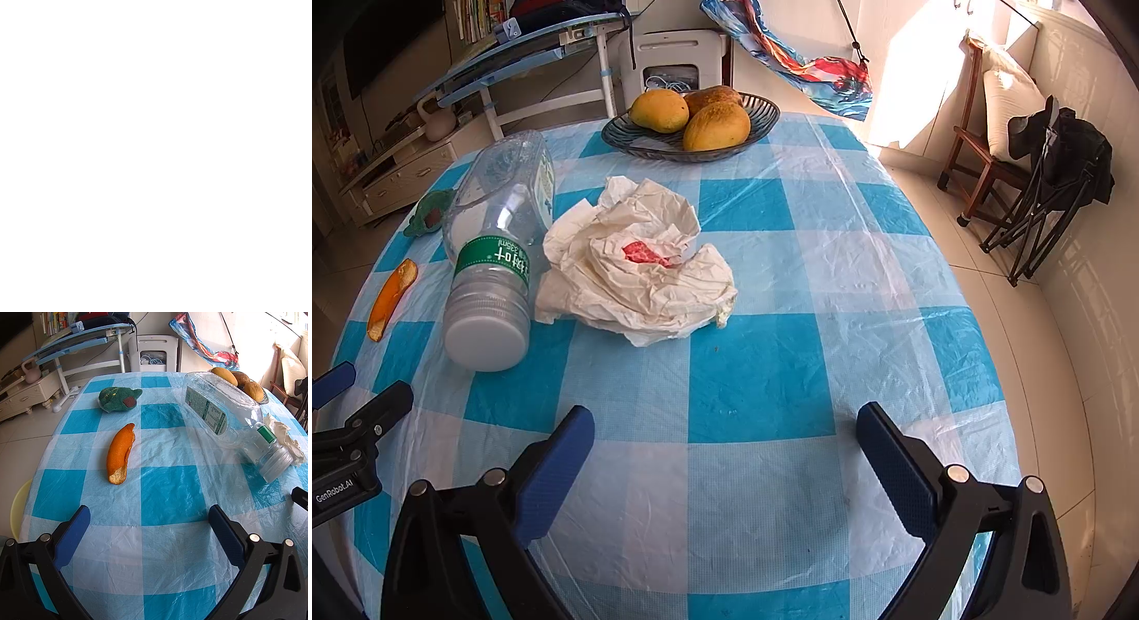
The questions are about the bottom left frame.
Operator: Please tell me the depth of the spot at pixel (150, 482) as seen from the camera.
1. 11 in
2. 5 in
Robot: 2
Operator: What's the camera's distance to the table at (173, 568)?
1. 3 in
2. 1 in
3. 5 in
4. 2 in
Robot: 1
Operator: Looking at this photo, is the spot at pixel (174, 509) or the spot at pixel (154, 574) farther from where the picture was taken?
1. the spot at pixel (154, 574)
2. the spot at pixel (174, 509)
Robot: 2
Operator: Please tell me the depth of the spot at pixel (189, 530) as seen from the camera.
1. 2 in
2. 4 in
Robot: 2
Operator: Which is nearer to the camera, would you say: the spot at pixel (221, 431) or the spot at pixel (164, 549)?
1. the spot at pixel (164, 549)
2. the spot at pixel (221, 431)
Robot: 1
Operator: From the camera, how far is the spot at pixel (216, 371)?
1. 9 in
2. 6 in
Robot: 1
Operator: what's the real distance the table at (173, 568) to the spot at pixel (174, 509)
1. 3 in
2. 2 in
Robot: 2
